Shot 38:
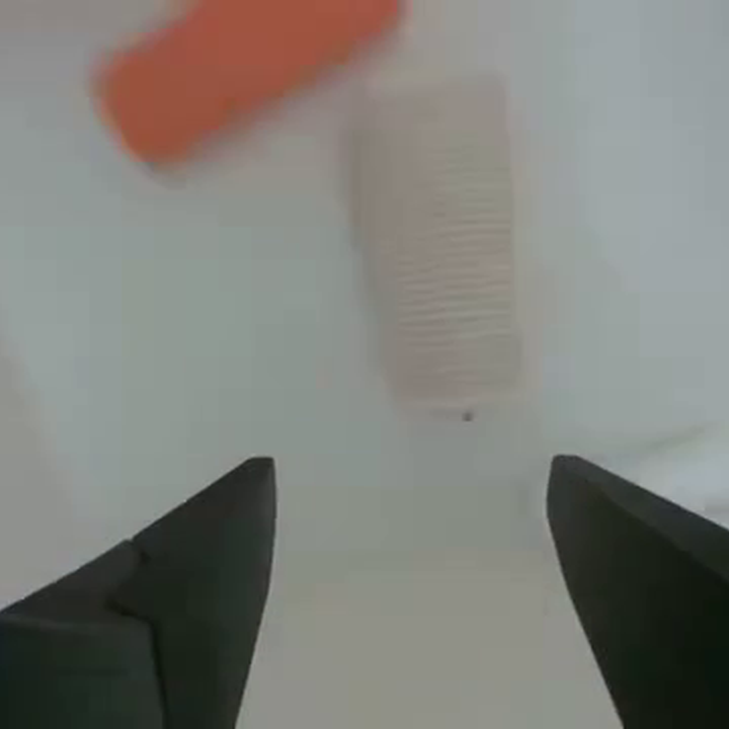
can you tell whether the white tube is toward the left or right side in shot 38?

right

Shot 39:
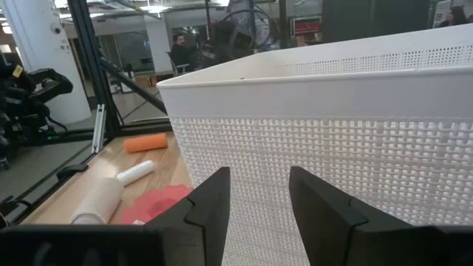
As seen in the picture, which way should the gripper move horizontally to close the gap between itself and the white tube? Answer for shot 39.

left

